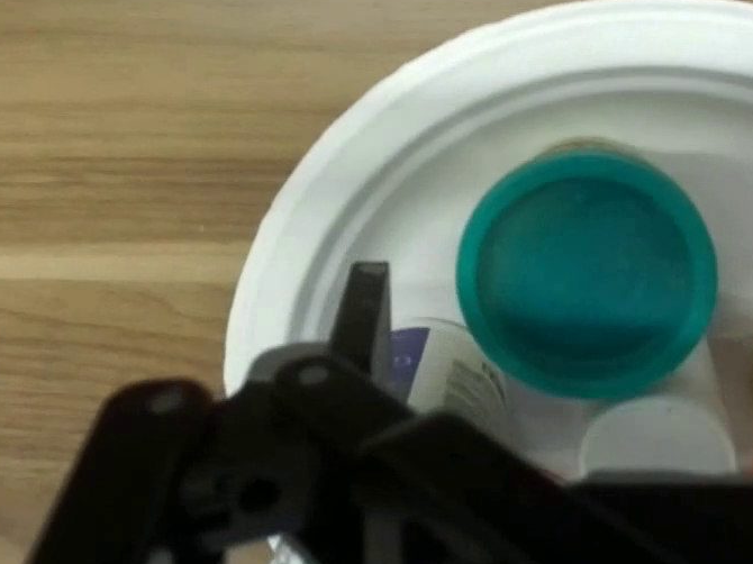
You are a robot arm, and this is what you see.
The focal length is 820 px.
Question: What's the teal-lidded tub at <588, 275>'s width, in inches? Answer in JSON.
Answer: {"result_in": 2.0}

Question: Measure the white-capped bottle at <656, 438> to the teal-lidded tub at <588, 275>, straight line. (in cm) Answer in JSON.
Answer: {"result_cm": 3.6}

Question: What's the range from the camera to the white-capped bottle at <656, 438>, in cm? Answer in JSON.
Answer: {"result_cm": 16.4}

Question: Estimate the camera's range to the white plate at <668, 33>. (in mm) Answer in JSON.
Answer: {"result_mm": 180}

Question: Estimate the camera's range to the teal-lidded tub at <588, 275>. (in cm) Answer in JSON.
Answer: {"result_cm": 16.1}

